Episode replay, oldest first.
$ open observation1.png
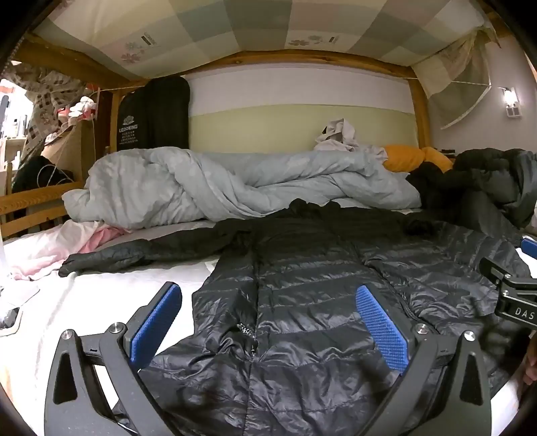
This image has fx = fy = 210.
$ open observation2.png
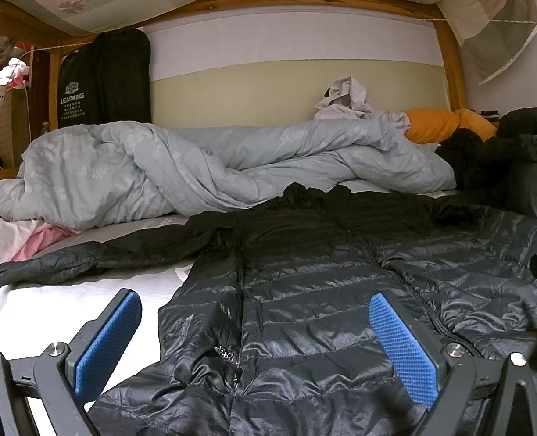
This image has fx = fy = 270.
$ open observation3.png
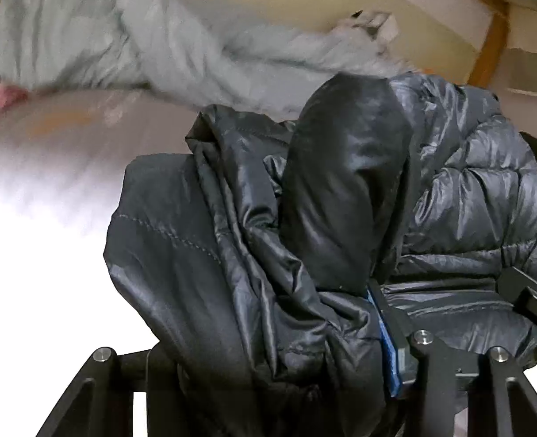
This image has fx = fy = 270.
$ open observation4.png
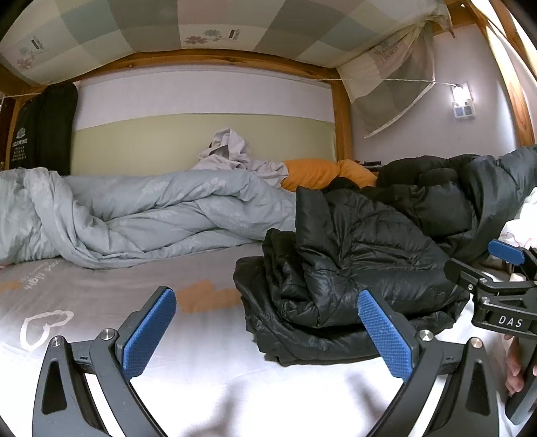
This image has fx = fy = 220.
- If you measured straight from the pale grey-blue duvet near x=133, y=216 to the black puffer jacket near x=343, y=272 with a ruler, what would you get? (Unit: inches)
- 23.0 inches
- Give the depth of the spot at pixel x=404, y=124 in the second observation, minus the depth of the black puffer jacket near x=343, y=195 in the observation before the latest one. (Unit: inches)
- 33.5 inches
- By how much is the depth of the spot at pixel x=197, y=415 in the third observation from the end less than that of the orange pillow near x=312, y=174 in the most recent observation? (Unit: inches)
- 31.3 inches
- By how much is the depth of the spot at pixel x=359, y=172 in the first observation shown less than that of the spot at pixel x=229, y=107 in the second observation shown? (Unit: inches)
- 13.2 inches
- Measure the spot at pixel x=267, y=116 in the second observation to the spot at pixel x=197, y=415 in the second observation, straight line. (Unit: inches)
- 43.0 inches
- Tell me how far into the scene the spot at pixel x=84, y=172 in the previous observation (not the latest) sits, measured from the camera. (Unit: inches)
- 11.3 inches
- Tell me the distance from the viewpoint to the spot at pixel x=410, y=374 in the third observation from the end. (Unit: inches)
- 2.7 inches
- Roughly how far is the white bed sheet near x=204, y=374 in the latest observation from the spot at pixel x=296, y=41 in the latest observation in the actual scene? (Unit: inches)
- 44.4 inches
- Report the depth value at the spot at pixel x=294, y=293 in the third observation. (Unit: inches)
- 3.2 inches
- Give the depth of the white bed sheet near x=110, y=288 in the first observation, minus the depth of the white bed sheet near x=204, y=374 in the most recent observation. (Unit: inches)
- 4.1 inches
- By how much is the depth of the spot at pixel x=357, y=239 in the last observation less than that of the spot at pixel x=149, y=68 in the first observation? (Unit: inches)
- 20.5 inches
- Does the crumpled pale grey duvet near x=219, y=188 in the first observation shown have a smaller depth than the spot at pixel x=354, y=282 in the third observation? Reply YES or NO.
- NO
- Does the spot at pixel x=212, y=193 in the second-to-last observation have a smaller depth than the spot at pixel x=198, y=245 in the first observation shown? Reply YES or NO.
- YES
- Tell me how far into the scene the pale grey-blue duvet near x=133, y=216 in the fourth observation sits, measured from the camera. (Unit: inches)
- 21.3 inches
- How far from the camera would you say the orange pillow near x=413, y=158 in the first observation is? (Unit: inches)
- 33.8 inches
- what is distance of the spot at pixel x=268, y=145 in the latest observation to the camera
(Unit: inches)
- 41.3 inches
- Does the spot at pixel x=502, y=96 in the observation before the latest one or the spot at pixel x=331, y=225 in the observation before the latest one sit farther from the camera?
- the spot at pixel x=502, y=96 in the observation before the latest one
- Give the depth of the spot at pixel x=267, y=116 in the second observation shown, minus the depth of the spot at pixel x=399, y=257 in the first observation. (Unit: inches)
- 30.5 inches
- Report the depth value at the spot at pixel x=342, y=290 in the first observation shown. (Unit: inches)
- 9.5 inches
